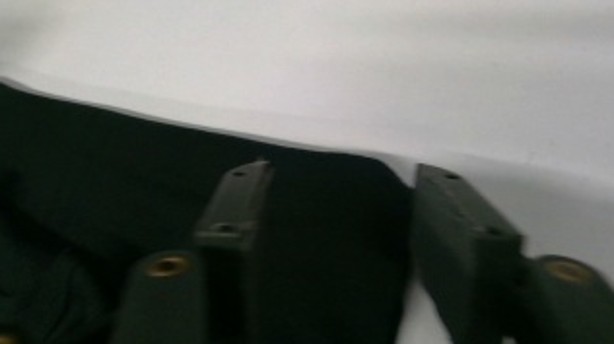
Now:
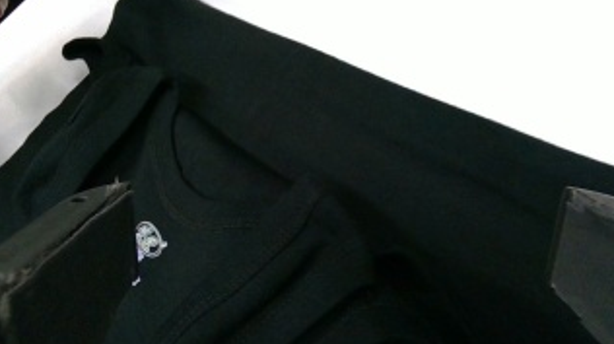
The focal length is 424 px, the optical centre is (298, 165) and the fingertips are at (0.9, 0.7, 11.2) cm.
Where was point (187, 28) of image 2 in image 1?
[0, 118]
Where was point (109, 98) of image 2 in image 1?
out of view
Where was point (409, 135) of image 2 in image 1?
[170, 171]
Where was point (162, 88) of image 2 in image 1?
out of view
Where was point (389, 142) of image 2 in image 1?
[156, 185]
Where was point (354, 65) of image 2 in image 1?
[133, 112]
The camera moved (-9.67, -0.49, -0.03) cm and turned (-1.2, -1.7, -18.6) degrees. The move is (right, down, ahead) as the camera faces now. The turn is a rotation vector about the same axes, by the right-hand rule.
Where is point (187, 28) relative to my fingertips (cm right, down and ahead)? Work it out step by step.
Match in image 1: (0, 118)
Lens distortion: small
With the camera's turn undone = (0, 118) rotated by (1.2, 1.7, 18.6) degrees = (48, 21)
Parallax in x = 48 - 187 = -139 px
Pixels from centre = 48 - 298 = -250 px
Depth = (focal length * move right - pixels from centre * move ahead) / parallax = (424 * (-9.67) - (-250) * (-0.03)) / (-139) = (-4100.08 - 7.5) / (-139) = -4107.58 / (-139) = 29.6 cm
Right of the camera = (x - centre x) * depth / focal length = (187 - 298) * 29.6 / 424 = -7.7 cm
Down from the camera = (y - centre y) * depth / focal length = (28 - 165) * 29.6 / 424 = -9.6 cm
From the fingertips = (right, down, depth) - fingertips = (-7.7, -9.6, 29.6) - (0.9, 0.7, 11.2) = (-8.6, -10.3, 18.4) cm
Between the fingers? no
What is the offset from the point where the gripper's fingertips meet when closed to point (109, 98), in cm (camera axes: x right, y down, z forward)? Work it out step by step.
Match in image 1: out of view, so can't triangulate
Estimated depth ≈ 26.4 cm
Right of the camera = (x - centre x) * depth / focal length = (109 - 298) * 26.4 / 424 = -11.8 cm
Down from the camera = (y - centre y) * depth / focal length = (98 - 165) * 26.4 / 424 = -4.2 cm
From the fingertips = (right, down, depth) - fingertips = (-11.8, -4.2, 26.4) - (0.9, 0.7, 11.2) = (-12.7, -4.9, 15.2) cm
Between the fingers? no
